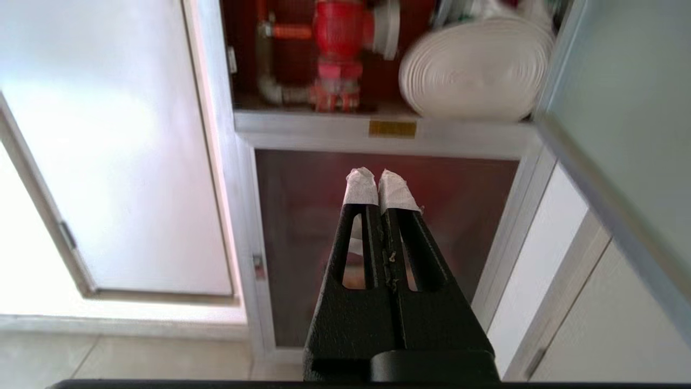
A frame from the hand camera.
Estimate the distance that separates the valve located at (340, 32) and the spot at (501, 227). 56.5 cm
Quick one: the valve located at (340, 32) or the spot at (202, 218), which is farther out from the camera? the spot at (202, 218)
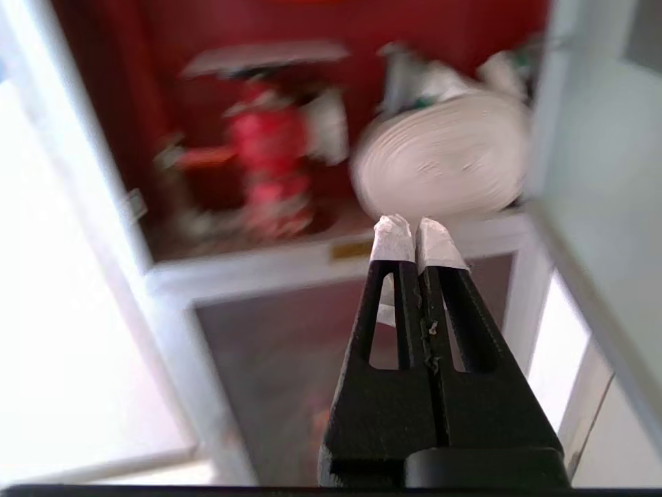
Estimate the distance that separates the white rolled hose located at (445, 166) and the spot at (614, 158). 26.9 cm
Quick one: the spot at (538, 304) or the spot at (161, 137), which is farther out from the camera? the spot at (538, 304)
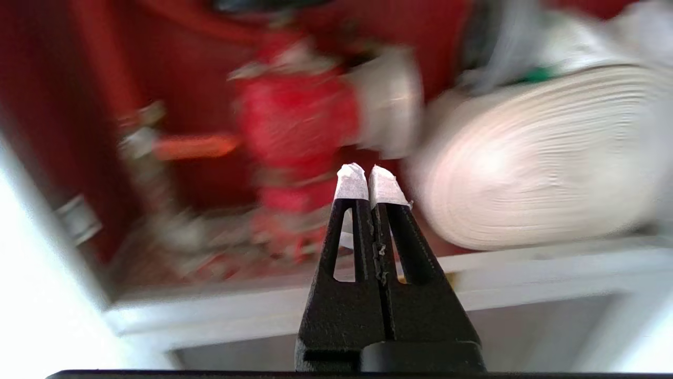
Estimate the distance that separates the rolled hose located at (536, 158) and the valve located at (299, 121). 23.9 cm
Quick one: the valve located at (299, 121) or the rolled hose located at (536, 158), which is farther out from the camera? the rolled hose
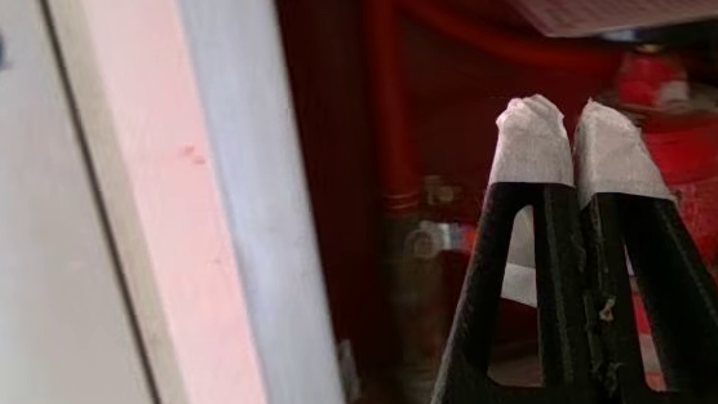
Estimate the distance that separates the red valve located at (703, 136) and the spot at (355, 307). 25.4 cm
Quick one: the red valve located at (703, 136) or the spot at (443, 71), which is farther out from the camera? the spot at (443, 71)
